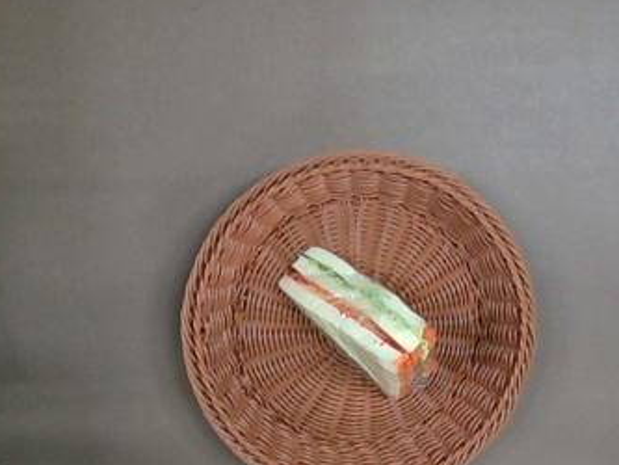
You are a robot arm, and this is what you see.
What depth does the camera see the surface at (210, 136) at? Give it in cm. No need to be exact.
63 cm.
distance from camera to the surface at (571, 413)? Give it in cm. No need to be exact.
66 cm.
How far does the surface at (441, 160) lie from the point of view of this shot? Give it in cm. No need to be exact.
64 cm.
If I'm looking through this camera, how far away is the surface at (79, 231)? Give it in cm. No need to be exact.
63 cm.
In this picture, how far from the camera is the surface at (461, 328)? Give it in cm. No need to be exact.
63 cm.
